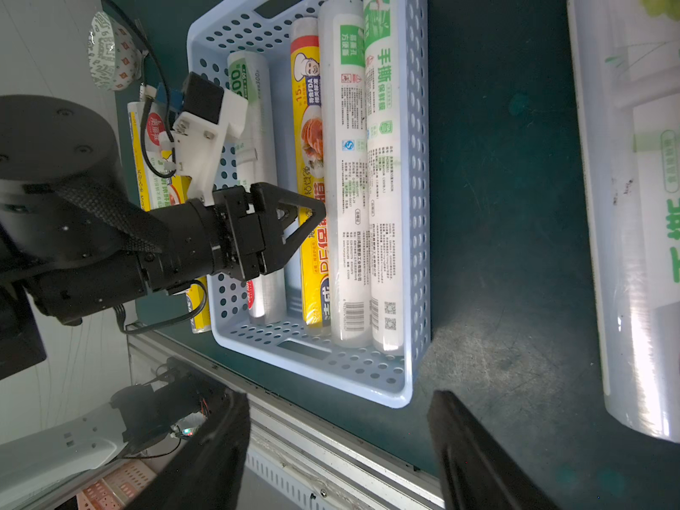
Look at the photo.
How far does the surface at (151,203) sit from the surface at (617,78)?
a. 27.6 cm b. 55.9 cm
b

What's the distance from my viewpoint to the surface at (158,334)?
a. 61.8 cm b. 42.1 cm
a

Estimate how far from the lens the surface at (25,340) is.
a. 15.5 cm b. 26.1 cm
a

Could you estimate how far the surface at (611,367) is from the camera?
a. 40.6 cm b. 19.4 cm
b

